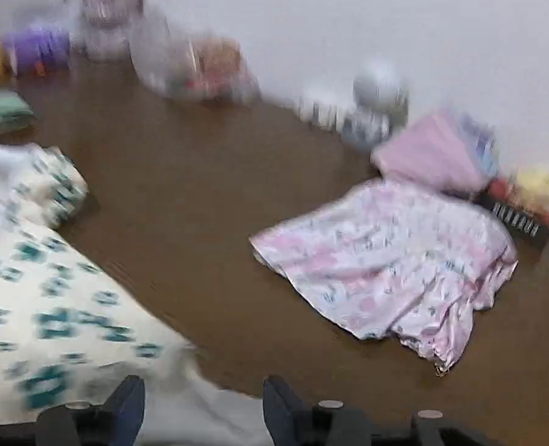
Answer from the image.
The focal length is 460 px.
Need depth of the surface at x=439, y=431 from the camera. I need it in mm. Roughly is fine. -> 81
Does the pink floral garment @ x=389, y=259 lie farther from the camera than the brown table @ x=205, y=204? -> No.
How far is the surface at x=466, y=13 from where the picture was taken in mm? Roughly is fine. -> 595
